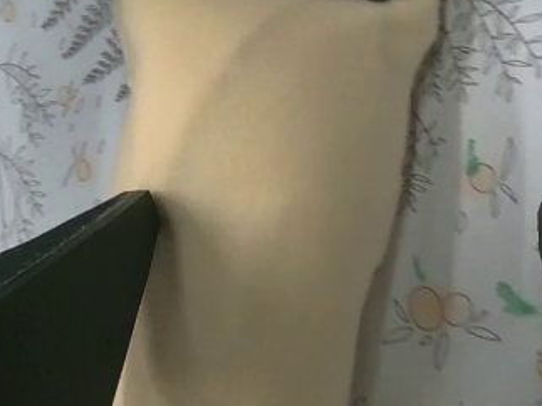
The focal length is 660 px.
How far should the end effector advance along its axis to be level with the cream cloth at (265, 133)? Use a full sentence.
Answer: The remaining forward travel before the fingers are even with the cream cloth at (265, 133) is 1.1 centimeters.
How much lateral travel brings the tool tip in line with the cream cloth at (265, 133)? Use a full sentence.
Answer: The arm's lateral step to align the jaws with the cream cloth at (265, 133) is 1.8 centimeters to the left.
